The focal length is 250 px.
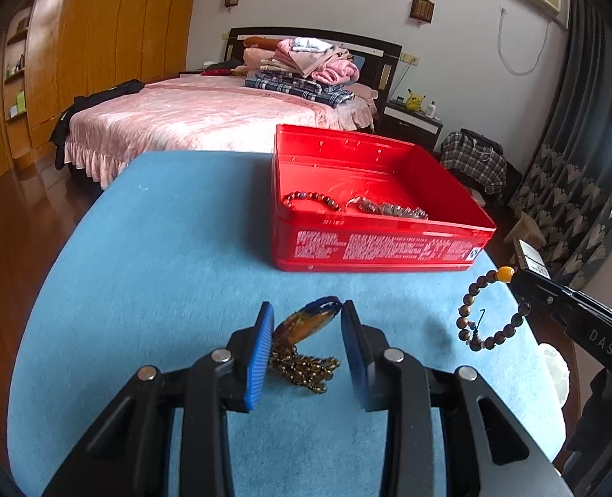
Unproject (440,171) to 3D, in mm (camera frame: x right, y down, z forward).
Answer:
(202, -115, 328)

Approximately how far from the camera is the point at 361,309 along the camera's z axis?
20.9 cm

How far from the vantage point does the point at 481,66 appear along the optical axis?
4.385 ft

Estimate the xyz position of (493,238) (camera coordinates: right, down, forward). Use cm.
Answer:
(128.8, -6.9, 137.4)

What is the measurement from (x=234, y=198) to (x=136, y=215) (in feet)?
0.41

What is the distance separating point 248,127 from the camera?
2.260 ft

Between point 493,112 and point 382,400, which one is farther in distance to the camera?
point 493,112

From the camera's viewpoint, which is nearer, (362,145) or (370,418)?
(370,418)

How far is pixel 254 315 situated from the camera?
0.19 m

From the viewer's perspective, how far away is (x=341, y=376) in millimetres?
162

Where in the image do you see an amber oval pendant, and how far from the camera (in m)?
(308, 326), 0.113 m

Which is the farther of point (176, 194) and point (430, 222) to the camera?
point (176, 194)

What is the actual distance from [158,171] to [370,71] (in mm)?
2245

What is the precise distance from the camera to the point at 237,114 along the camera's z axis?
0.76 meters

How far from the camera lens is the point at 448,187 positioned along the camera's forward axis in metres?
0.31

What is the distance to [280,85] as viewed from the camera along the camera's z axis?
3.861ft

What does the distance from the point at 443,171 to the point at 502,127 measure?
2.25m

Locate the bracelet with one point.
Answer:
[462, 319]

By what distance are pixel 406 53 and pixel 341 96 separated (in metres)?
1.24
